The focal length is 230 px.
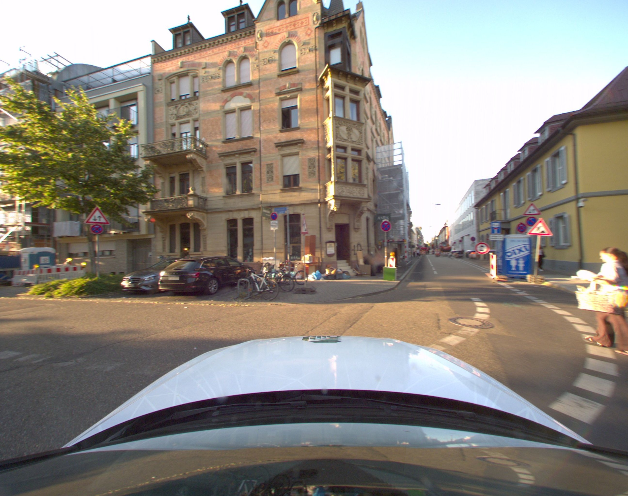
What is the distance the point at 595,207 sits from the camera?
467 inches

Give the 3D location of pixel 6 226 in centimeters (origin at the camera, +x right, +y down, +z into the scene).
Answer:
(-2530, -159, 1904)

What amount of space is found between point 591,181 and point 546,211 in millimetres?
4063

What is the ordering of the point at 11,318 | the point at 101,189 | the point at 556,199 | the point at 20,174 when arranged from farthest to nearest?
1. the point at 556,199
2. the point at 101,189
3. the point at 20,174
4. the point at 11,318

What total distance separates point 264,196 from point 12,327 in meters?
11.5

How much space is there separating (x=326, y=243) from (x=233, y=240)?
29.7 ft

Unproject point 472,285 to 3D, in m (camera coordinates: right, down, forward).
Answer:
(6.43, 1.62, 9.84)

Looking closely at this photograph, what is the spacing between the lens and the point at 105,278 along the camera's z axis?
37.3ft

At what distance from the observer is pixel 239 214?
51.4 feet

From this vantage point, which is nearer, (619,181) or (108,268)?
(619,181)

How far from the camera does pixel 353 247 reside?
1492 centimetres

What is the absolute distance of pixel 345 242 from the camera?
15.6m

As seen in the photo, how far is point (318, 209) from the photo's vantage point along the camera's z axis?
14200 mm

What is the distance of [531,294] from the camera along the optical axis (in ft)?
25.9

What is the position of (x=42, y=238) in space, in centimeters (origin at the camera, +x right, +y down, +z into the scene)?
(-2274, -66, 1935)

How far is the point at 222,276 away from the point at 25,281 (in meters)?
15.0

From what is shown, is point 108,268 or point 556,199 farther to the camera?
point 108,268

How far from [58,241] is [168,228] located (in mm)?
11424

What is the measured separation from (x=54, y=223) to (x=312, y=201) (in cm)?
2185

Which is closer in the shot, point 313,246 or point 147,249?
point 313,246

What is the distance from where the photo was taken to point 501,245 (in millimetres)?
11697

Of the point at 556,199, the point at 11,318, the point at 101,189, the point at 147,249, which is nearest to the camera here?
the point at 11,318

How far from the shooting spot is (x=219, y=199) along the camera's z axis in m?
16.1
